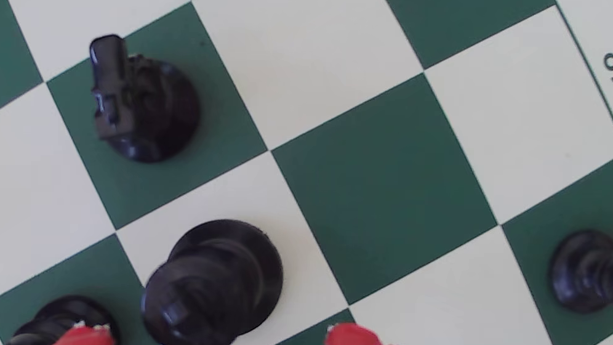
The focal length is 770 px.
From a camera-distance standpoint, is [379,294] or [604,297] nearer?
[604,297]

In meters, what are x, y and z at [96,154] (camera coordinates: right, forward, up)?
(-0.044, 0.158, 0.004)

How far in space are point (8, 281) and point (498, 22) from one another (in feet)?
0.402

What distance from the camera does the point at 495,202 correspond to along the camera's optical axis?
0.159m

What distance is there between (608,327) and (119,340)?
0.110 m

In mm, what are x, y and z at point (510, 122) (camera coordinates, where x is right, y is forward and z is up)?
(44, 159, 11)

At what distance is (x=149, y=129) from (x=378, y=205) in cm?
5.0

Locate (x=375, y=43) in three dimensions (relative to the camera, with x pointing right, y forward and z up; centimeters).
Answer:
(1.5, 15.9, 2.7)

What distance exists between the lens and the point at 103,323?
15.2 centimetres

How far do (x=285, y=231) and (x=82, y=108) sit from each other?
0.167ft

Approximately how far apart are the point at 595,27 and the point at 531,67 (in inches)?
0.79

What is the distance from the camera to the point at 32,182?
0.516ft

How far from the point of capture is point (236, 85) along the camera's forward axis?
158 millimetres

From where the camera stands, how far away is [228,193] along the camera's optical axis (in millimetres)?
158

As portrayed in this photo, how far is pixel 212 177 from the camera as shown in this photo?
0.158 m

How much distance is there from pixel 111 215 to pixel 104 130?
1.54 inches

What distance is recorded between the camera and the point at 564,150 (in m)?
0.159

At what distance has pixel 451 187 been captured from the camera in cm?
15.8

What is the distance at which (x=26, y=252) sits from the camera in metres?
0.157

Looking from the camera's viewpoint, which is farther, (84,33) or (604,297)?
(84,33)

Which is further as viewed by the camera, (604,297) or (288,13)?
(288,13)
